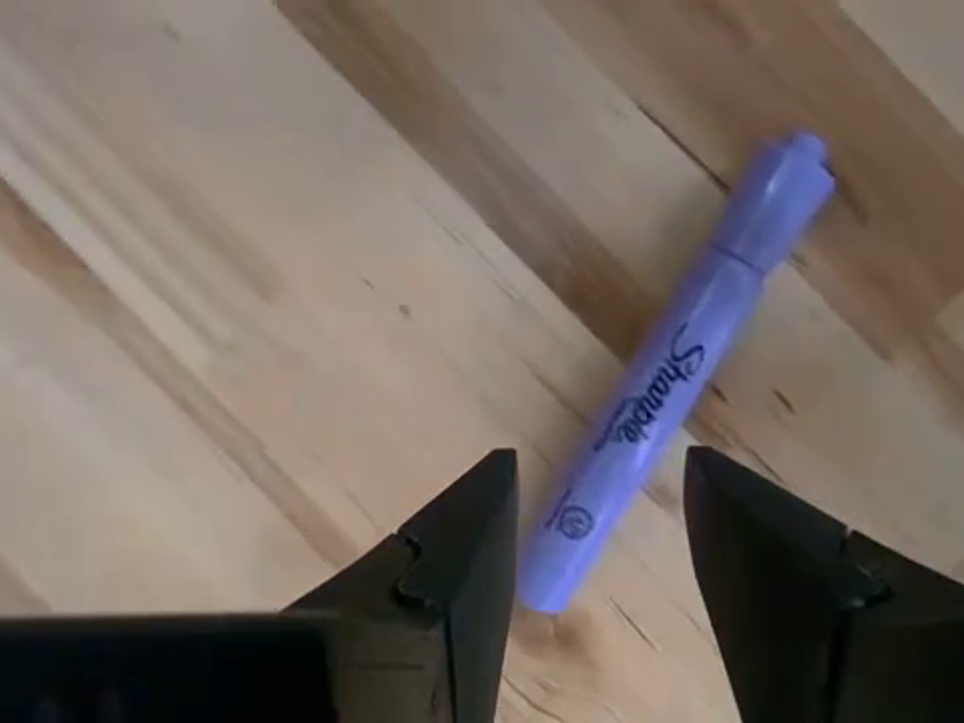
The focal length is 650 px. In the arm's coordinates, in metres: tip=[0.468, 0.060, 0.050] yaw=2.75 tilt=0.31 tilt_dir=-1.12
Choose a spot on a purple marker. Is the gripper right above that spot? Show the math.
Purple marker: pixel (673, 382)
Spot straight below the gripper: (633, 422)
Error right in the image ≈ 0.008 m
Error up in the image ≈ 0.009 m
Image right, in the arm's axes = (cos(yaw), sin(yaw)) = (cos(2.75), sin(2.75)) = (-0.924, 0.382)
Image up, in the arm's axes = (-sin(yaw), cos(yaw)) = (-0.382, -0.924)
Move = error right × image right + error up × image up = 0.008 × (-0.924, 0.382) + 0.009 × (-0.382, -0.924) = (-0.011, -0.005) m
Target = tip + move = (0.468, 0.060) + (-0.011, -0.005) = (0.457, 0.055) m
Distance to move = √((-0.011)² + (-0.005)²) = 0.012 m
Lined up (within 0.02 m)? 0.012 < 0.02, so yes
